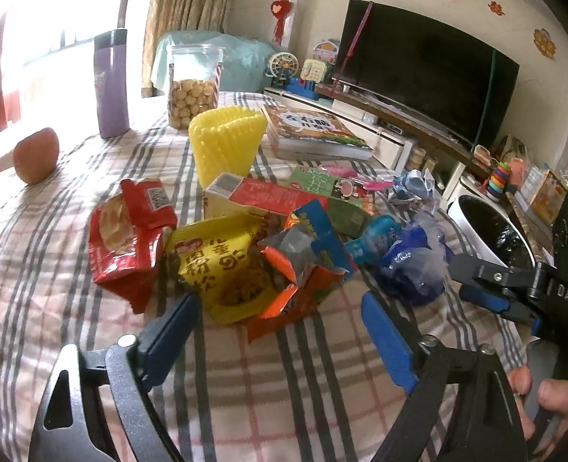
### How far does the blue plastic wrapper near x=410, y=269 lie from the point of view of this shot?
Roughly 0.147 m.

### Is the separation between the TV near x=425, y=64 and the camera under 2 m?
Yes.

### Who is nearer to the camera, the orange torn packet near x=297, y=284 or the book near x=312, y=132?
The orange torn packet.

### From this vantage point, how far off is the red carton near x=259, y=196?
Roughly 0.158 m.

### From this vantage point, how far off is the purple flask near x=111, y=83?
Roughly 0.243 m.

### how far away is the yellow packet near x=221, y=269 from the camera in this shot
Roughly 0.116 m.

